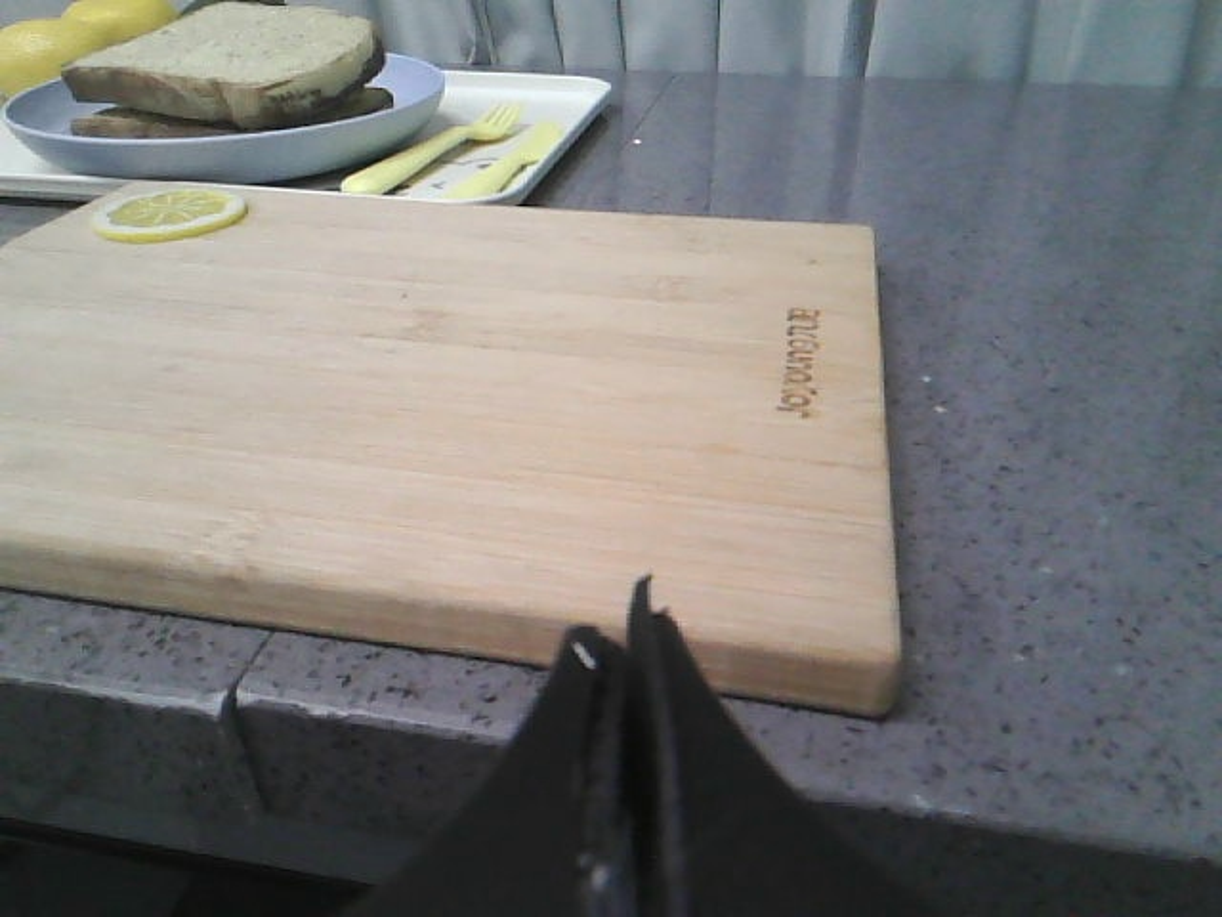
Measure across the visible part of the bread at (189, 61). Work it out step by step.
True size ≈ 14.9 cm
Opposite edges: (90, 54), (373, 74)
Apparent size = sqrt((373 - 90)^2 + (74 - 54)^2) = 284 px
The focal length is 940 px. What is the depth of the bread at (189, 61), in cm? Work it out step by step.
Depth = focal length * true size / apparent size = 940 * 14.9 / 284 = 49.3 cm
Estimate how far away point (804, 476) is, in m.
0.227
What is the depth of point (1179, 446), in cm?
26.8
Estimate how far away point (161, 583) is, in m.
0.208
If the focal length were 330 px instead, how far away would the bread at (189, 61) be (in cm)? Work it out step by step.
Depth = focal length * true size / apparent size = 330 * 14.9 / 284 = 17.3 cm
